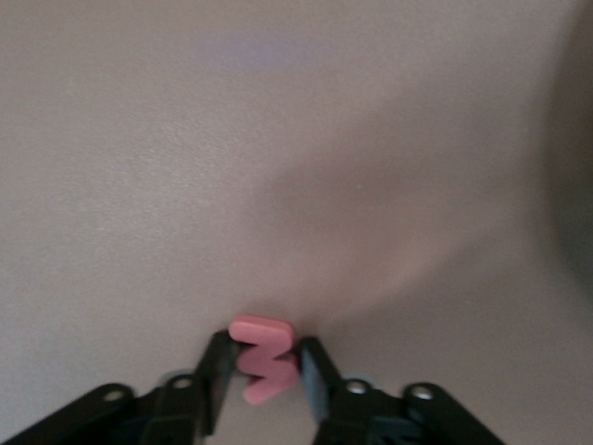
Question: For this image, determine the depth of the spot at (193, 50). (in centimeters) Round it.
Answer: Roughly 14 centimeters.

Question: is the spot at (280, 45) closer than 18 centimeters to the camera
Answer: Yep

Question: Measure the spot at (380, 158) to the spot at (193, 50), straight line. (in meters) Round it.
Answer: My estimate is 0.08 meters.

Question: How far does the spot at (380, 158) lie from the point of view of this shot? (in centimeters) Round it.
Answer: I'd say 14 centimeters.

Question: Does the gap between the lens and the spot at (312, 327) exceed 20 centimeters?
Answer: Nope

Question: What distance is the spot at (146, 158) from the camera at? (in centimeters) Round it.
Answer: Its depth is about 15 centimeters.

